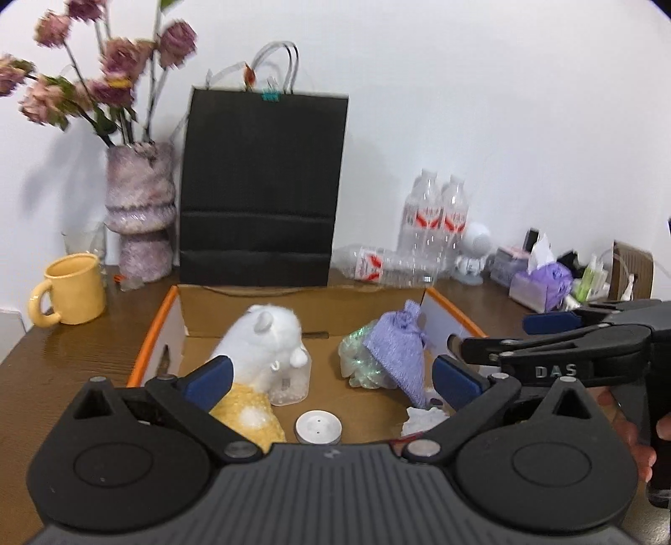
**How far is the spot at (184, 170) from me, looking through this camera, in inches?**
Approximately 16.5 in.

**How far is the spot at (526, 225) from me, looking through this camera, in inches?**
Approximately 28.5 in.

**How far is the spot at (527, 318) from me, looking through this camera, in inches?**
Approximately 9.4 in.

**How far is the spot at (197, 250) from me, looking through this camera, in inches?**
Approximately 18.5 in.

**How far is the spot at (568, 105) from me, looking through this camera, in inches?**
Approximately 23.5 in.

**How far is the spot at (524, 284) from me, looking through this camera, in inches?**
Approximately 22.1 in.

